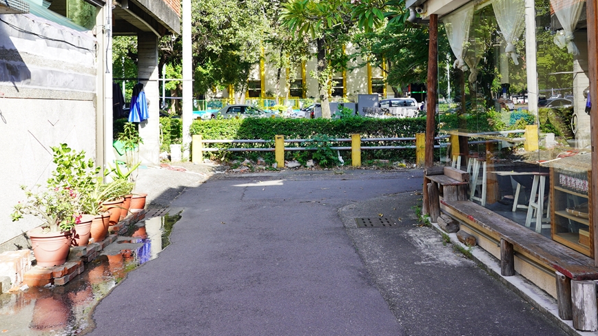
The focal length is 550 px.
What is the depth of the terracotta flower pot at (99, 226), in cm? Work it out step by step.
Endpoints: (103, 212), (99, 241)
Real size ≈ 38.6 cm
Size in the image = √((103 − 99)² + (241 − 212)²) = 29 px
Depth = focal length × real size ÷ size in the image = 550 × 38.6 ÷ 29 = 732.1 cm
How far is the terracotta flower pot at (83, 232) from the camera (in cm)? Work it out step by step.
Endpoints: (86, 214), (79, 246)
Real size ≈ 39.8 cm
Size in the image = √((86 − 79)² + (246 − 214)²) = 33 px
Depth = focal length × real size ÷ size in the image = 550 × 39.8 ÷ 33 = 663.3 cm
